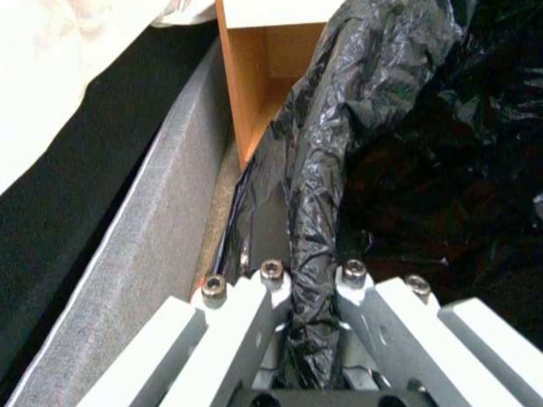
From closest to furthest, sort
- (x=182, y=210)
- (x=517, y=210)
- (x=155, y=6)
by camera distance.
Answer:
(x=517, y=210) → (x=155, y=6) → (x=182, y=210)

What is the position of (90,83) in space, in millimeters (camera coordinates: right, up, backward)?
(-211, 105, -332)

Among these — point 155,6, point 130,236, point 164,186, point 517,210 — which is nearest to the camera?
point 517,210

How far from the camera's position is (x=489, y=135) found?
0.587ft

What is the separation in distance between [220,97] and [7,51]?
55.5 cm

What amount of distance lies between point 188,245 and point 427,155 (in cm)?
41.7

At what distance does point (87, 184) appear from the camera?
0.338 meters

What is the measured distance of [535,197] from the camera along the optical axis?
18.6 centimetres

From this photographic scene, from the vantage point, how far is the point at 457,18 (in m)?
0.140

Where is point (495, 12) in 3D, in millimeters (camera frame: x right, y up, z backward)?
(111, 71, -143)

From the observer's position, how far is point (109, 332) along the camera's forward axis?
1.042 ft

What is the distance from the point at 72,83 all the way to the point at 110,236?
0.548 ft

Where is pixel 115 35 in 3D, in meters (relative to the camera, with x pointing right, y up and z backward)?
(-0.161, 0.130, -0.295)

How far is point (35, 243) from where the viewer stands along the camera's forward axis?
0.275 meters

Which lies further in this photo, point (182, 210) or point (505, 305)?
point (182, 210)

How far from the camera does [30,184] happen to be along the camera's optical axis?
26.6 cm

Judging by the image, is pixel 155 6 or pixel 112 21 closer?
pixel 112 21

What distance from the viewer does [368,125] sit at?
127 millimetres

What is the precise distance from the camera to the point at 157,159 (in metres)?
0.459

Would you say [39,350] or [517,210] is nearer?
[517,210]

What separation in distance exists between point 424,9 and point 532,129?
0.318 ft

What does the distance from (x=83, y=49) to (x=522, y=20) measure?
0.320 m

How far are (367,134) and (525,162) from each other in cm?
12.8
